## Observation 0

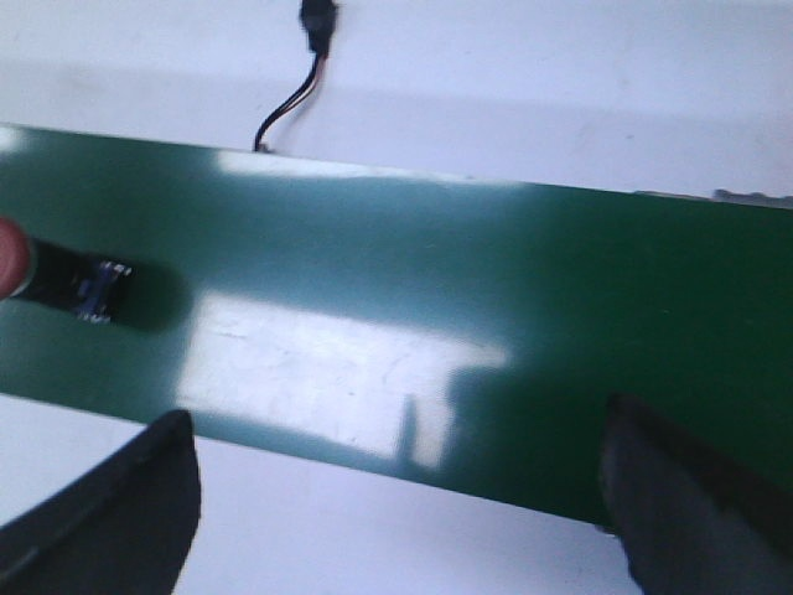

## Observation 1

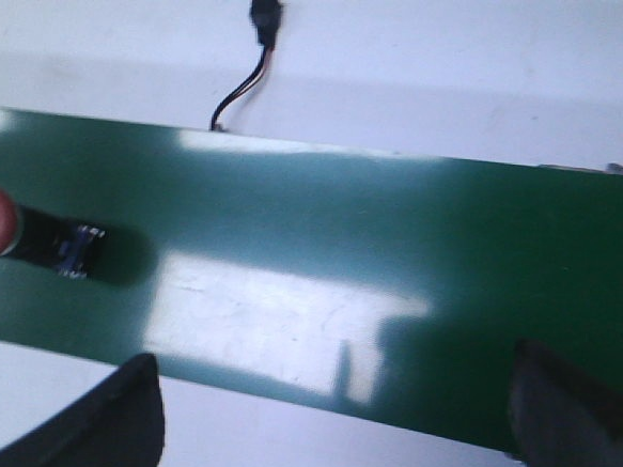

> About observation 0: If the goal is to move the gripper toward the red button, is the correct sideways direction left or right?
left
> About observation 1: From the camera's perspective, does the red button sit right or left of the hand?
left
